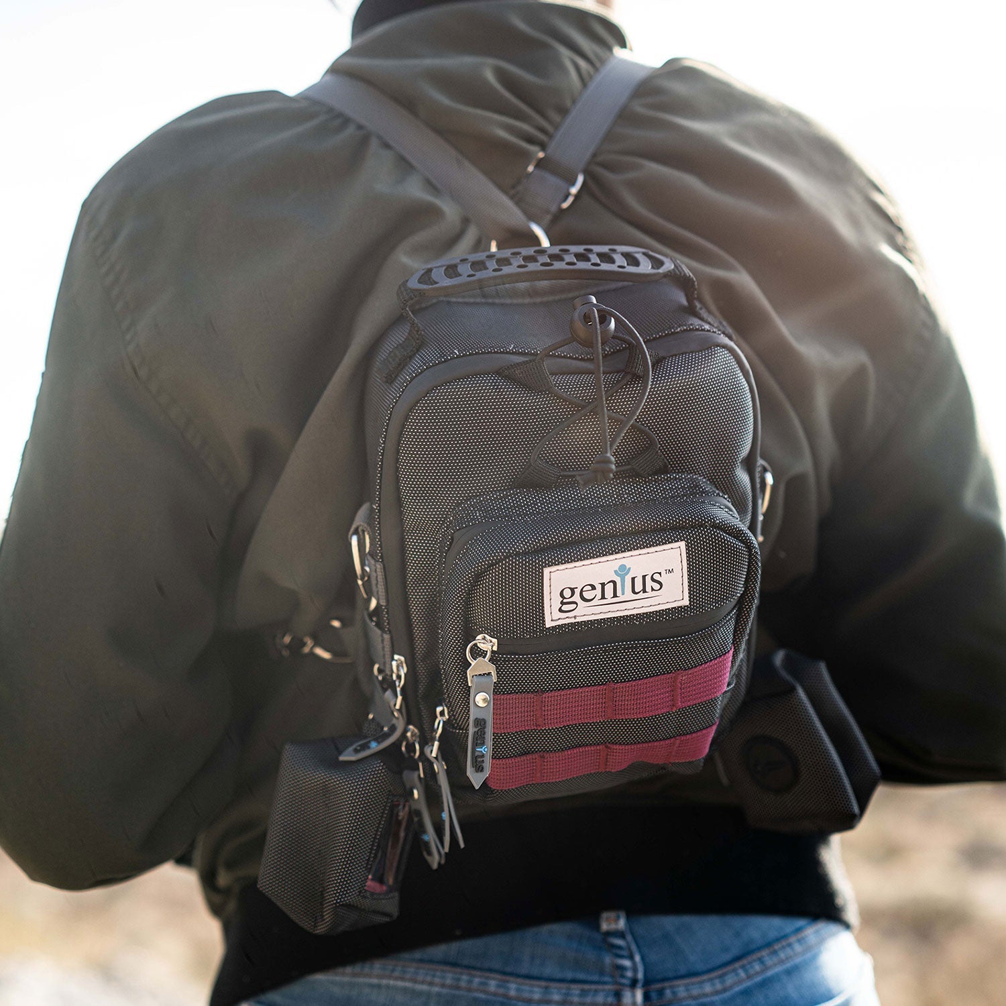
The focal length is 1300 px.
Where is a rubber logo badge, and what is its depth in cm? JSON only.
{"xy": [617, 585], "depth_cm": 67.4}
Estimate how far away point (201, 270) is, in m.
0.713
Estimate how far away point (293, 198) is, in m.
0.735
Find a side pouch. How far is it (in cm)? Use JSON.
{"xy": [335, 839], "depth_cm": 73.5}
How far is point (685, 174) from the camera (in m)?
0.787
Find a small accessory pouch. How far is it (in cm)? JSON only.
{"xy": [591, 632], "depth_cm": 68.4}
